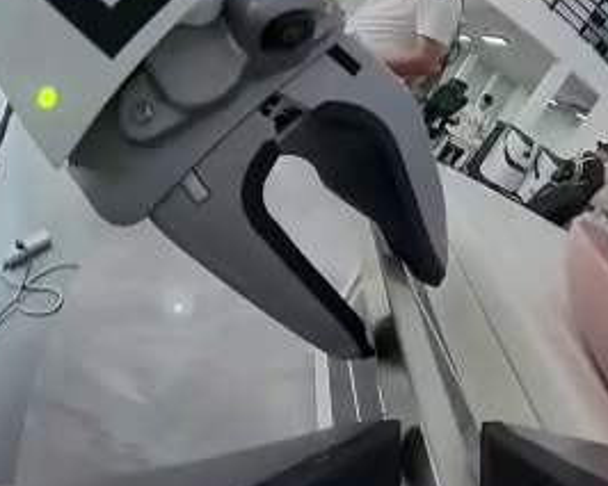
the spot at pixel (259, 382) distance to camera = 0.36 meters
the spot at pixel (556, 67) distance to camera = 3.78 meters
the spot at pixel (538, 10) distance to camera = 3.47 meters
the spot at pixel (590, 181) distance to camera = 2.81 meters
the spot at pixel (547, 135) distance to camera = 4.34 meters
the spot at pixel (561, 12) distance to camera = 3.39 meters
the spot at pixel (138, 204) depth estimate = 0.11 meters
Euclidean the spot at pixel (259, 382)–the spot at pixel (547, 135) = 5.77 meters
